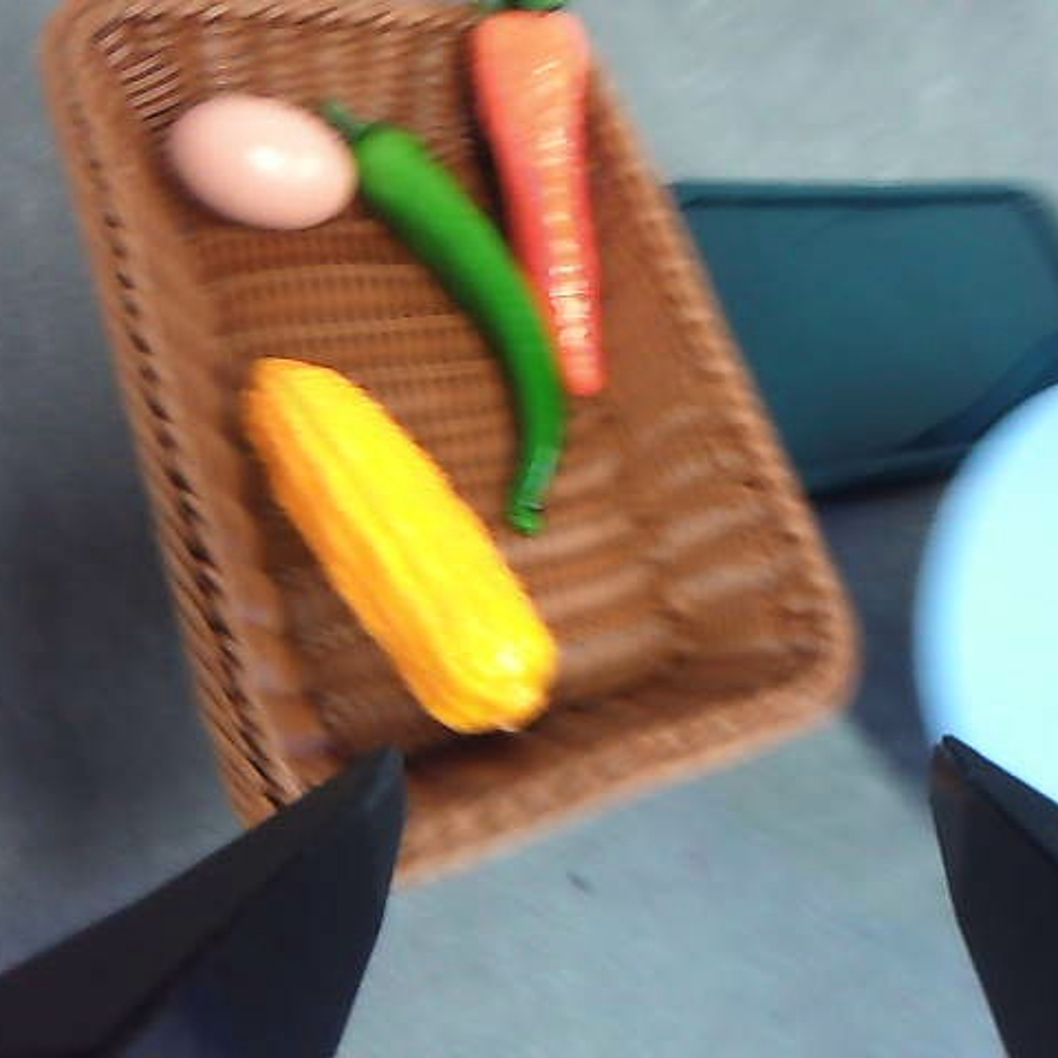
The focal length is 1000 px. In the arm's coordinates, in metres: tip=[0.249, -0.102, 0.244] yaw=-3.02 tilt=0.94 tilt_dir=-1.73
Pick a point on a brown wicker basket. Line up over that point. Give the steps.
Brown wicker basket: at (732, 554)
Spot straight below the gripper: (412, 975)
Offset right in the picture ≈ 0.088 m
Offset up in the picture ≈ 0.136 m
Picture right, in the arm's axes = (cos(yaw), sin(yaw)) = (cos(-3.02), sin(-3.02)) = (-0.993, -0.121)
Picture up, in the arm's axes = (-sin(yaw), cos(yaw)) = (0.121, -0.993)
Move = offset right · picture right + offset up · picture up = 0.088 · (-0.993, -0.121) + 0.136 · (0.121, -0.993) = (-0.071, -0.146) m
Goal = tip + move = (0.249, -0.102) + (-0.071, -0.146) = (0.178, -0.248) m
Distance to move = √((-0.071)² + (-0.146)²) = 0.162 m
Lined up before the move (within 0.02 m)? 0.162 ≥ 0.02, so no
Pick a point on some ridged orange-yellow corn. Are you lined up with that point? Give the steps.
Ridged orange-yellow corn: at (402, 545)
Spot straight below the gripper: (412, 975)
Offset right in the picture ≈ -0.027 m
Offset up in the picture ≈ 0.107 m
Picture right, in the arm's axes = (cos(yaw), sin(yaw)) = (cos(-3.02), sin(-3.02)) = (-0.993, -0.121)
Picture up, in the arm's axes = (-sin(yaw), cos(yaw)) = (0.121, -0.993)
Move = offset right · picture right + offset up · picture up = -0.027 · (-0.993, -0.121) + 0.107 · (0.121, -0.993) = (0.040, -0.103) m
Goal = tip + move = (0.249, -0.102) + (0.040, -0.103) = (0.289, -0.205) m
Distance to move = √(0.040² + (-0.103)²) = 0.110 m
Lined up (within 0.02 m)? 0.110 ≥ 0.02, so no
